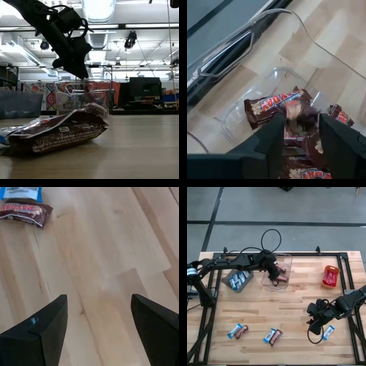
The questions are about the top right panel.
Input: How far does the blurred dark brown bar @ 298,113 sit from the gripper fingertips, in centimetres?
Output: 9.6
